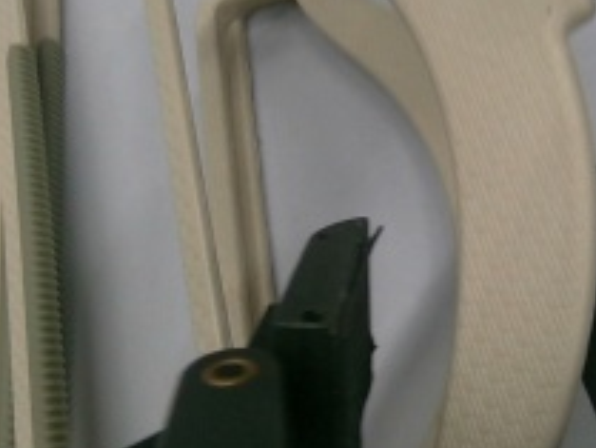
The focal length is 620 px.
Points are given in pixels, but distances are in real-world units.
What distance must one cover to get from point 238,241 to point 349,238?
0.058 m

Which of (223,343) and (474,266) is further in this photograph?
(223,343)

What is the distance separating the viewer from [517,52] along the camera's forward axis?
0.073 meters

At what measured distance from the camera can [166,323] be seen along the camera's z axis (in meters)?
0.147

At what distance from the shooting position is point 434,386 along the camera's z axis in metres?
0.124

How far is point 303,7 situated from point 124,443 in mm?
113

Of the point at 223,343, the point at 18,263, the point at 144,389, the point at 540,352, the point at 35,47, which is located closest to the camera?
the point at 540,352

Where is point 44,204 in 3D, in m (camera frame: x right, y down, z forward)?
(-0.061, -0.005, 0.166)

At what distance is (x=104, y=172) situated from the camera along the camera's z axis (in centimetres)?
16.7

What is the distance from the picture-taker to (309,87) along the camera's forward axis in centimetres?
15.9

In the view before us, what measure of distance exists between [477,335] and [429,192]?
6.8 centimetres

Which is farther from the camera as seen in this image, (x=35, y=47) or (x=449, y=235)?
(x=35, y=47)

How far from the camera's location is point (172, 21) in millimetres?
176

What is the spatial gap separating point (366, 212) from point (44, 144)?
3.44 inches

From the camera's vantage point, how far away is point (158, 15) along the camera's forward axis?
17.7 centimetres

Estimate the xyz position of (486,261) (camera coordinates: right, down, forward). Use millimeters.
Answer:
(24, 5, 75)

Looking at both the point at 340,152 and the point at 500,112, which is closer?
the point at 500,112

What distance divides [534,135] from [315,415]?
4.3 cm

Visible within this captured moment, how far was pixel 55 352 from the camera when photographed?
151 mm

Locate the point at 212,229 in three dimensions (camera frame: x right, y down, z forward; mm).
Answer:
(-19, 1, 151)

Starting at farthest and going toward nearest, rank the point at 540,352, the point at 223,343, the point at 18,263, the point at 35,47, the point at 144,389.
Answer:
the point at 35,47 → the point at 18,263 → the point at 144,389 → the point at 223,343 → the point at 540,352

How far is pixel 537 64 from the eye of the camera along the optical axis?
7.2 centimetres

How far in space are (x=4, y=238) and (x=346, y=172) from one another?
0.088m
